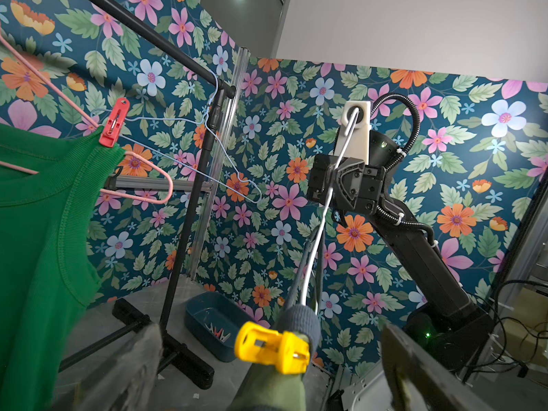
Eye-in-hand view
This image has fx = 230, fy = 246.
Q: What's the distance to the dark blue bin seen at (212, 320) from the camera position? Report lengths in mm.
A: 818 millimeters.
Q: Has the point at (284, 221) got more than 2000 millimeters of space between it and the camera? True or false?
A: False.
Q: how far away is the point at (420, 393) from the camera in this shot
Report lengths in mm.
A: 73 millimeters.
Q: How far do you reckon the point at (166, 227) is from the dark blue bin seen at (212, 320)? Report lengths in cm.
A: 37.8 centimeters.
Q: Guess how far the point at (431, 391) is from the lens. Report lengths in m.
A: 0.067 meters.
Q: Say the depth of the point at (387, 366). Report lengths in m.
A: 0.090 meters.
